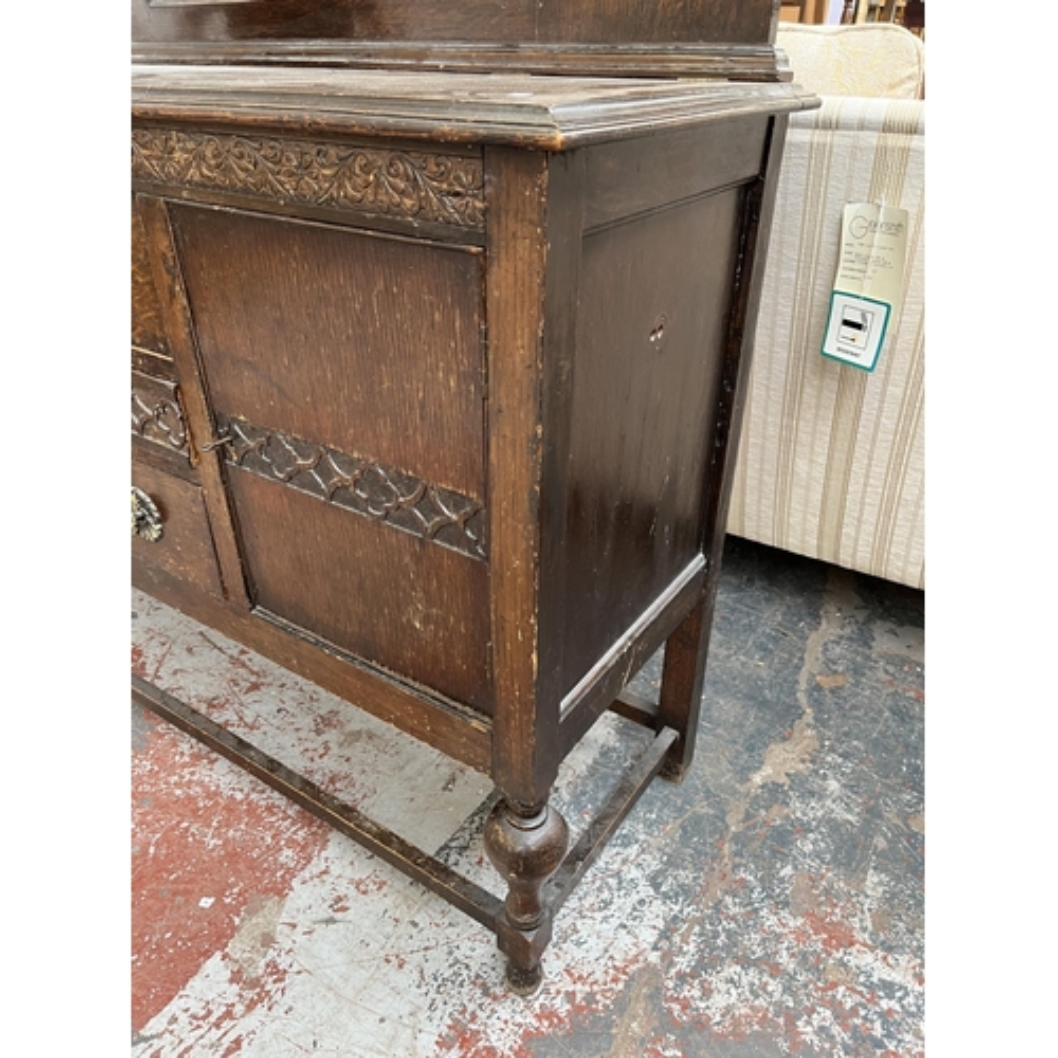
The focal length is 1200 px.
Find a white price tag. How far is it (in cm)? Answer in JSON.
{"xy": [866, 282], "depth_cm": 180.8}
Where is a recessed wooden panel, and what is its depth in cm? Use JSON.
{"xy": [644, 413], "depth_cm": 129.9}
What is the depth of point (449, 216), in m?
1.060
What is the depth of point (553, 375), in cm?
109.1
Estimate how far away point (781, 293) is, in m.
1.933
